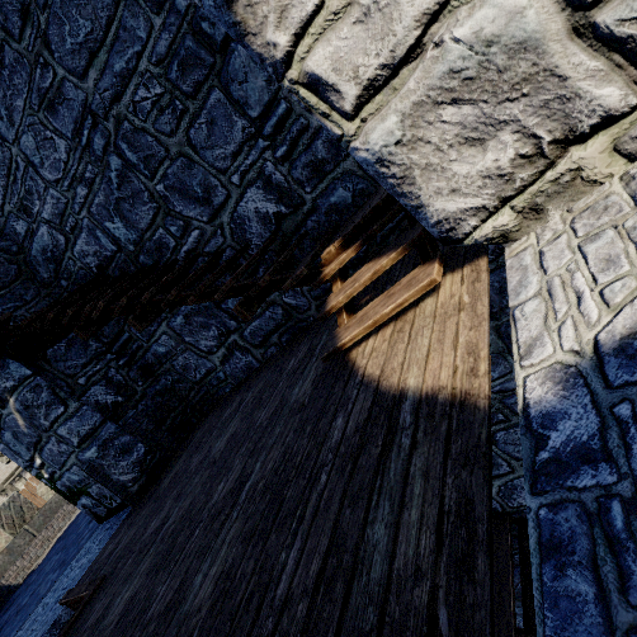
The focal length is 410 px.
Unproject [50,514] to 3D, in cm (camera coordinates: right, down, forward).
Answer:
(-929, 672, 1475)

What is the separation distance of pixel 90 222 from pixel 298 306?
10.2 ft

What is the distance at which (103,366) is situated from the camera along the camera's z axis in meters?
6.61

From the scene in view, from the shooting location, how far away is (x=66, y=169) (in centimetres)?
506

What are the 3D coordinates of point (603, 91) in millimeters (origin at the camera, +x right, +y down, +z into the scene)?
(1240, -988, 1681)

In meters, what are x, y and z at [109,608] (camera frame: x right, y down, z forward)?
(-1.66, 2.29, 3.46)

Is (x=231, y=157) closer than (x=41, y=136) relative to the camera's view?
Yes

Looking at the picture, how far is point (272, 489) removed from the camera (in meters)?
2.53

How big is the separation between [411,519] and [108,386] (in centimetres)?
626

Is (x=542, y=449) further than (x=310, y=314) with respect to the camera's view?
No

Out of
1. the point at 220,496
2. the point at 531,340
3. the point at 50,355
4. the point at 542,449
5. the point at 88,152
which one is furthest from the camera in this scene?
the point at 50,355

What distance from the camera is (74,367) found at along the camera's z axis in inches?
250

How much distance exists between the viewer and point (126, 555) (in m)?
4.29

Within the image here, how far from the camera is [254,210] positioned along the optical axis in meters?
4.49

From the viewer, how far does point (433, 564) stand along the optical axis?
123 cm

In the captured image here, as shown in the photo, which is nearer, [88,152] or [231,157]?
[231,157]

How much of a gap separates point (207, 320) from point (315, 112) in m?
4.15

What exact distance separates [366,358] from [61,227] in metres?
5.20

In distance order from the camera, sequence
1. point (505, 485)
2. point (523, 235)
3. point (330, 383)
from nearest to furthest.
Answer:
point (523, 235), point (330, 383), point (505, 485)

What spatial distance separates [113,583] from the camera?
3924mm

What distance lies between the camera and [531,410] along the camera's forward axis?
1333 mm

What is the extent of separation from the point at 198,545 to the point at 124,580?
53.8 inches

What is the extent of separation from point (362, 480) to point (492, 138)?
1.72m
